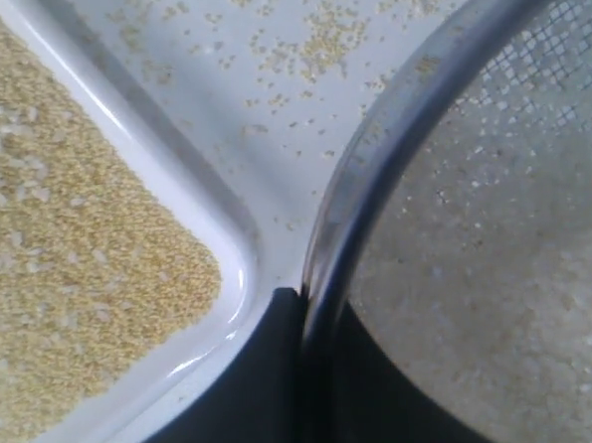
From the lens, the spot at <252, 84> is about 0.172 m away.
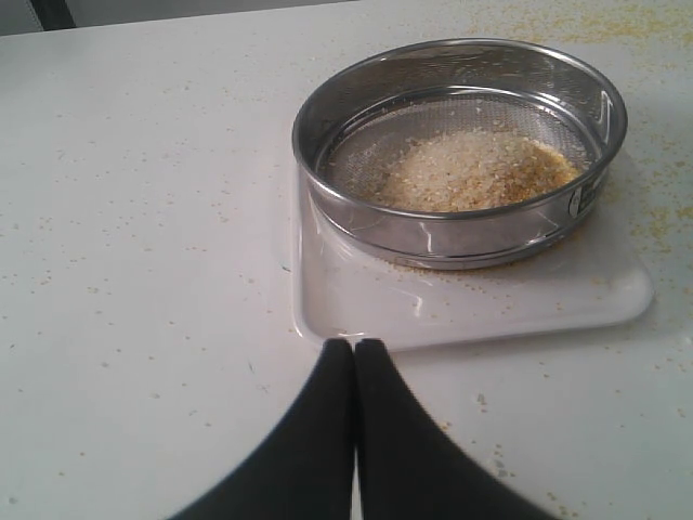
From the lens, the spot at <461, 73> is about 0.432 m away.
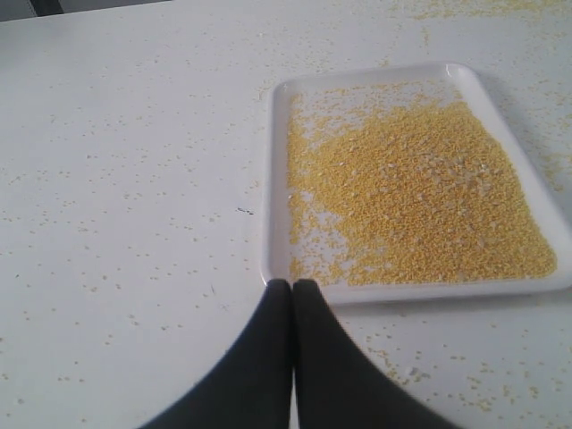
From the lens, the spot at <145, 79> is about 0.494 m away.
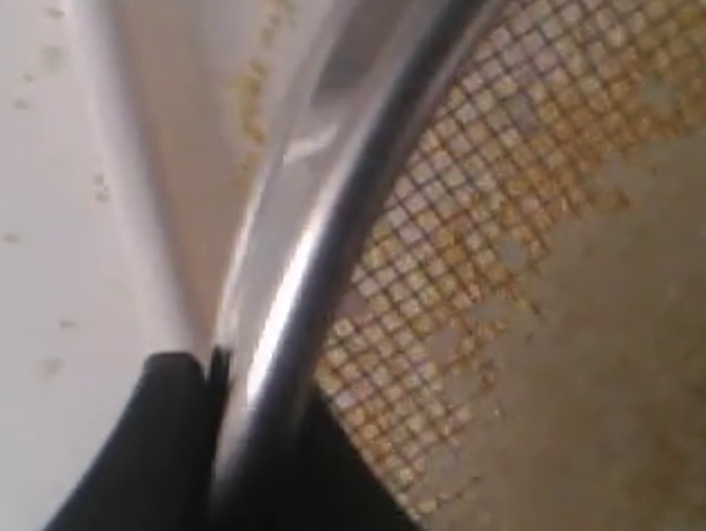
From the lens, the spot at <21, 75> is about 0.182 m away.
